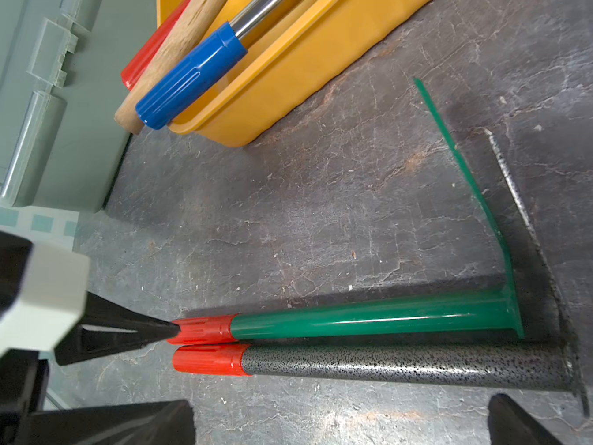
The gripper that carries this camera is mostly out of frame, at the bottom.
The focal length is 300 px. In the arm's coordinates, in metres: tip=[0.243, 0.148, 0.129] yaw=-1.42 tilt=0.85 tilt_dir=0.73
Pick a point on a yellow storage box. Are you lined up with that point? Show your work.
Yellow storage box: at (287, 66)
Spot straight below the gripper: (423, 381)
Gap right in the picture ≈ -0.087 m
Gap up in the picture ≈ 0.217 m
Picture right, in the arm's axes = (cos(yaw), sin(yaw)) = (cos(-1.42), sin(-1.42)) = (0.150, -0.989)
Picture up, in the arm's axes = (-sin(yaw), cos(yaw)) = (0.989, 0.150)
Move = gap right × picture right + gap up × picture up = -0.087 × (0.150, -0.989) + 0.217 × (0.989, 0.150) = (0.202, 0.119) m
New position = tip + move = (0.243, 0.148) + (0.202, 0.119) = (0.445, 0.267) m
Distance to move = √(0.202² + 0.119²) = 0.234 m
Lined up (within 0.02 m)? 0.234 ≥ 0.02, so no
